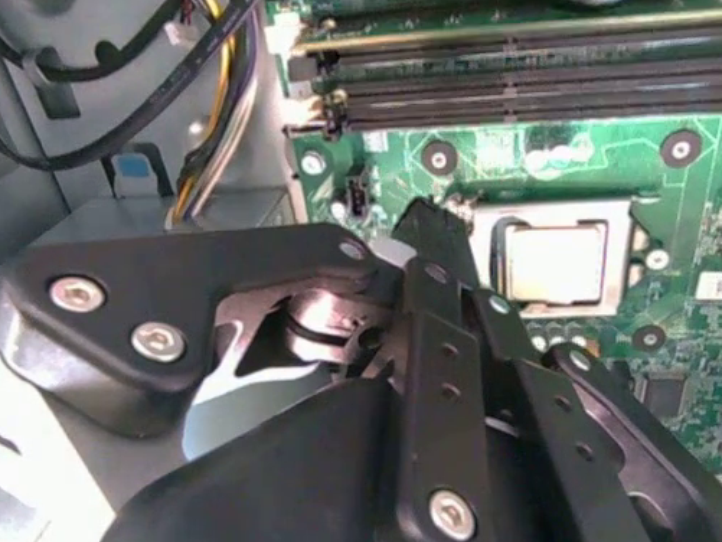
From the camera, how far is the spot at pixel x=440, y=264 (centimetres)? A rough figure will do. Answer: 13
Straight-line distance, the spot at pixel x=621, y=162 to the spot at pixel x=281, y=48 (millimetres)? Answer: 111
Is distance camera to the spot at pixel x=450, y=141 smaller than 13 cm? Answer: Nope
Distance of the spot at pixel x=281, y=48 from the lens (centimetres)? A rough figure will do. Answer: 16
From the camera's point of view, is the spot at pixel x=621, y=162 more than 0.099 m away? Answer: Yep
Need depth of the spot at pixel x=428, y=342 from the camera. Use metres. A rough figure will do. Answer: 0.09
